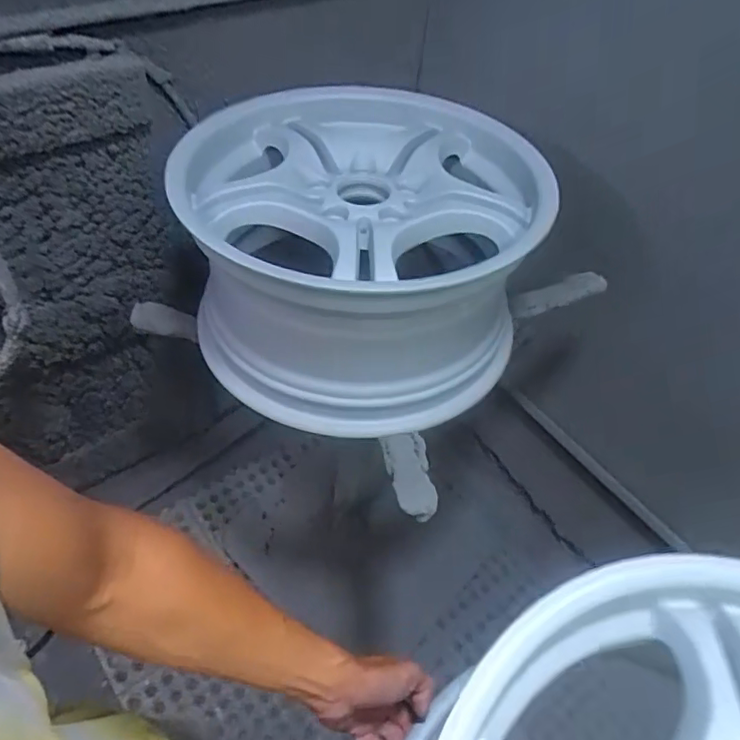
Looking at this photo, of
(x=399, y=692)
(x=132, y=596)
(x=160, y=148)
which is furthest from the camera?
(x=160, y=148)

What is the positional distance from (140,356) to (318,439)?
469 mm

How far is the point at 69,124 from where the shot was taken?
2.689 ft

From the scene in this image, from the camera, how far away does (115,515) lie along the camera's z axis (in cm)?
37.2

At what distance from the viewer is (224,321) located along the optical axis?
760 mm

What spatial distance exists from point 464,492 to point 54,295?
3.395ft

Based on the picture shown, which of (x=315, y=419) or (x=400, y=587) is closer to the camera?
(x=315, y=419)

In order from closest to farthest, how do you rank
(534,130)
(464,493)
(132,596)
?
1. (132,596)
2. (534,130)
3. (464,493)

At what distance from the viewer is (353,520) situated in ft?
4.666

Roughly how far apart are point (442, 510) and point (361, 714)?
96.1 cm

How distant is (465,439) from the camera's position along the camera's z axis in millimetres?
1528

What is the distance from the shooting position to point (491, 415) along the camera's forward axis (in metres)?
1.458

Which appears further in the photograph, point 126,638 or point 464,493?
point 464,493

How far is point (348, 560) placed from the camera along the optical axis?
1411 millimetres

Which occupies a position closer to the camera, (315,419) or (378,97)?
(315,419)

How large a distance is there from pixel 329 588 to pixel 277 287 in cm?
98.1

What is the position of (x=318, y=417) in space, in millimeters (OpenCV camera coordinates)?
(-65, 60, 745)

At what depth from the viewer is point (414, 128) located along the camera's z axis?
34.46 inches

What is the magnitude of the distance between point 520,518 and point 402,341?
896 mm

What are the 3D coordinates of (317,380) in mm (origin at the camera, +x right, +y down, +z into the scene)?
(-63, 13, 712)

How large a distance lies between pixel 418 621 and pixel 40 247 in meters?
1.079

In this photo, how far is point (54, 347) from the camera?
1013mm

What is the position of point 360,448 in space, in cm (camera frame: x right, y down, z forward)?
(-2.3, 18.7, 141.6)
